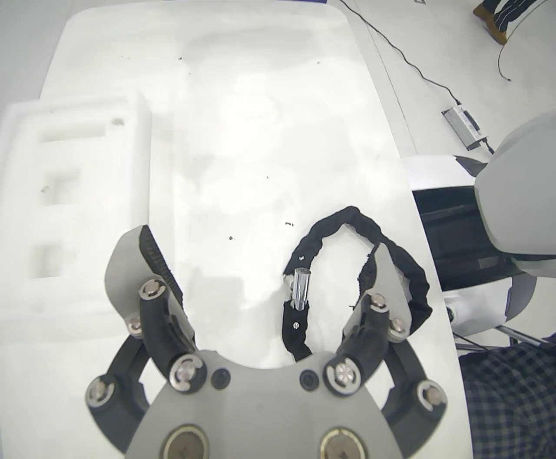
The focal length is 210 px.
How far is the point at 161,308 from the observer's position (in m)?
0.08

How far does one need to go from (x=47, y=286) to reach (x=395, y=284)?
330 millimetres

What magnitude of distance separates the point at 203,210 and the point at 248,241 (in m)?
0.08

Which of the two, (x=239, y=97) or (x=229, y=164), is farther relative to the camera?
(x=239, y=97)

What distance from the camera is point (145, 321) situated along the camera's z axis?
75 millimetres

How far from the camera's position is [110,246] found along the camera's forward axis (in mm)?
233

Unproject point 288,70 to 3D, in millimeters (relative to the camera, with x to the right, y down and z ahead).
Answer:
(41, -298, 369)

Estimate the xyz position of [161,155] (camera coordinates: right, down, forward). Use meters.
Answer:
(-0.155, -0.115, 0.303)

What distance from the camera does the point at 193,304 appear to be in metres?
0.26

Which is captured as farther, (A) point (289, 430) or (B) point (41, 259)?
(B) point (41, 259)

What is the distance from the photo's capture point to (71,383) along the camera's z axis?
21.9 centimetres

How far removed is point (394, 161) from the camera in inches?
13.32

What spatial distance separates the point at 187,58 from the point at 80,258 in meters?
0.37

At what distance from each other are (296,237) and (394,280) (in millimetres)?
192

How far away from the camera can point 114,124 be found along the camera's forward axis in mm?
276

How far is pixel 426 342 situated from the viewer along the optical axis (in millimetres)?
266

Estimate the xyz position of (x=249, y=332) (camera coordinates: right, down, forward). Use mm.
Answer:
(-20, 121, 252)

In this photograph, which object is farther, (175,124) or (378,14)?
(378,14)

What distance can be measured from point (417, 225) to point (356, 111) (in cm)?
22.2

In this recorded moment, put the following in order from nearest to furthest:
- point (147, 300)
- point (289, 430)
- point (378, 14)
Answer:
point (289, 430) → point (147, 300) → point (378, 14)

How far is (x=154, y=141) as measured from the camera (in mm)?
308

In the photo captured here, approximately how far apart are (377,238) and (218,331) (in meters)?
0.24

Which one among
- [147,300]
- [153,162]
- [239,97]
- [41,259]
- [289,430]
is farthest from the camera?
[239,97]
